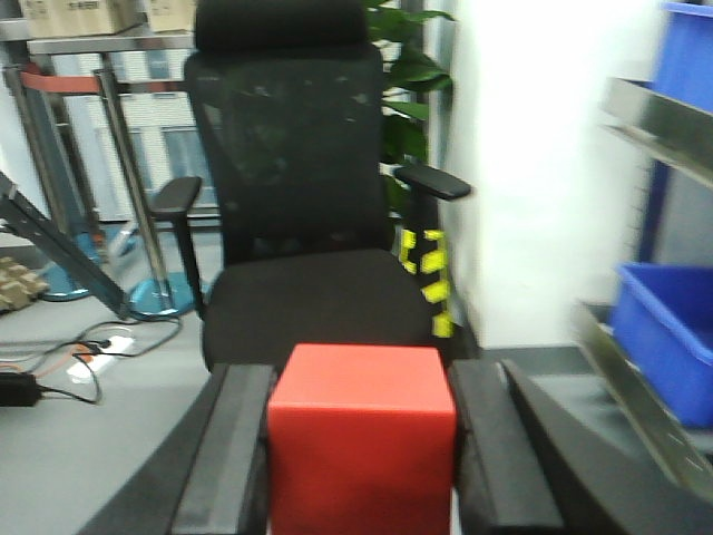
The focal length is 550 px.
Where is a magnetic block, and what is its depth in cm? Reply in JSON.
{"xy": [362, 415], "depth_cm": 9.1}
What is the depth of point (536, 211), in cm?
147.3
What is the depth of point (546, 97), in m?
1.341
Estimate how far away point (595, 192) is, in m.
1.442
